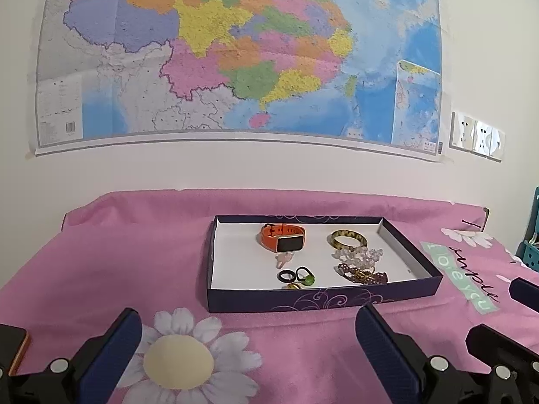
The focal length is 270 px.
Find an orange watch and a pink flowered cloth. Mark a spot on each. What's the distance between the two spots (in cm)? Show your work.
Orange watch: at (282, 237), depth: about 36.8 cm
Pink flowered cloth: at (142, 265), depth: about 33.8 cm
Difference across the image: about 19.4 cm
Depth difference = 36.8 - 33.8 = 3.0 cm
Total distance = sqrt(difference across the image^2 + depth difference^2) = sqrt(19.4^2 + 3.0^2) = 19.6 cm
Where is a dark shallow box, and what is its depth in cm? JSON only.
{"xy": [314, 298], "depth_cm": 26.7}
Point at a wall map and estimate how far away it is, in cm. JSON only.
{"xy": [241, 50], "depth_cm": 39.0}
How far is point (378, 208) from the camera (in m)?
0.508
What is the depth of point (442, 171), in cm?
49.9
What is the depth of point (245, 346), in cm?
23.1
